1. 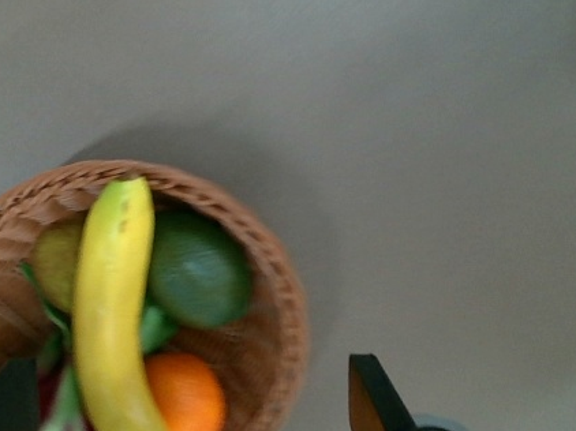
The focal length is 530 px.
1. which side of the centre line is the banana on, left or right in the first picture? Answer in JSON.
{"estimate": "left"}
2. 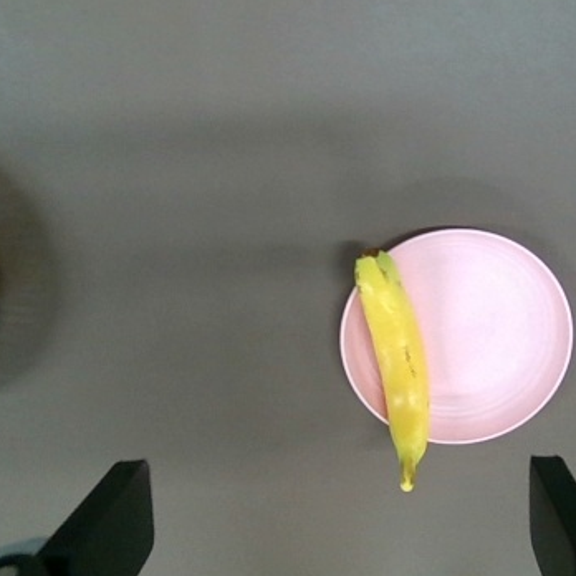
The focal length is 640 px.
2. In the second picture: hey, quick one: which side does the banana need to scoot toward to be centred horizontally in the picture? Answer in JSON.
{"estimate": "left"}
